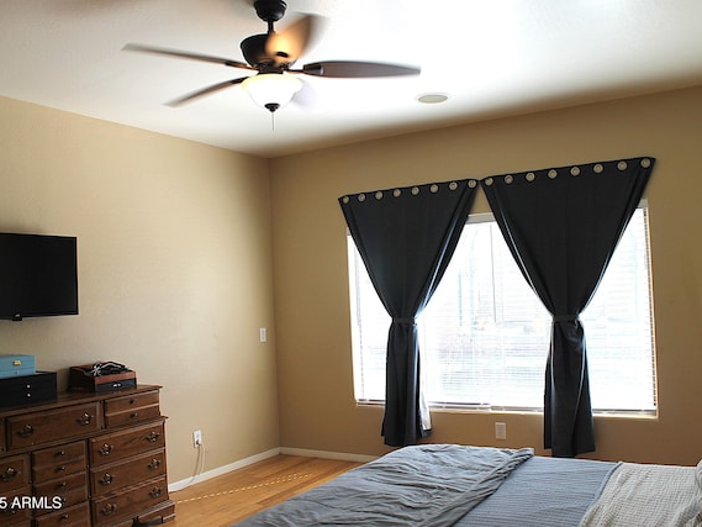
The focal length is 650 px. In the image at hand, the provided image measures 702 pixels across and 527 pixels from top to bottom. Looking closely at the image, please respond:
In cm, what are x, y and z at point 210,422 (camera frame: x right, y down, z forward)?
(-110, 125, 514)

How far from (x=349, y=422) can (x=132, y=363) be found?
186cm

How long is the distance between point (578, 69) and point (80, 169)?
126 inches

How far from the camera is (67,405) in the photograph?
3643 millimetres

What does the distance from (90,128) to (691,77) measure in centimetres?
389

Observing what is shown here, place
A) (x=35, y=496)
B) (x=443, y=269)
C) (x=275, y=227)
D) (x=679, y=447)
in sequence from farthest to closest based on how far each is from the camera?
(x=275, y=227), (x=443, y=269), (x=679, y=447), (x=35, y=496)

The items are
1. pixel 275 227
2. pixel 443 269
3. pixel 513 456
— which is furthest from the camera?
pixel 275 227

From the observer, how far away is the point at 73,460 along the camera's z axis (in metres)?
3.66

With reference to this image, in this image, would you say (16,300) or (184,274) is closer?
(16,300)

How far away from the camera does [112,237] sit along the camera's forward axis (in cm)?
450

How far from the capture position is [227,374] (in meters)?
5.34

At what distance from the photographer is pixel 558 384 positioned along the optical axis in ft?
14.5

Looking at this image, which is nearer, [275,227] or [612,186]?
[612,186]

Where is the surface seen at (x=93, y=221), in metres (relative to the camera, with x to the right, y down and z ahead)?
(-1.72, -0.28, 4.39)

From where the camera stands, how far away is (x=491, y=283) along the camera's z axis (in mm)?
4849

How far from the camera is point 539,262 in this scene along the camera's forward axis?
4.58m

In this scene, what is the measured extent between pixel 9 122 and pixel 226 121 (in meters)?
1.36

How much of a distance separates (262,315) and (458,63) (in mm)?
2999

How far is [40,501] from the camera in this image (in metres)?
3.48

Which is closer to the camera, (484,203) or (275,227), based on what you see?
(484,203)

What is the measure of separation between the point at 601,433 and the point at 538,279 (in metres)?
1.13

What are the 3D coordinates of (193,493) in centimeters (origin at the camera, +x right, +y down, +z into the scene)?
(-114, 166, 473)

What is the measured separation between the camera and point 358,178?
543cm
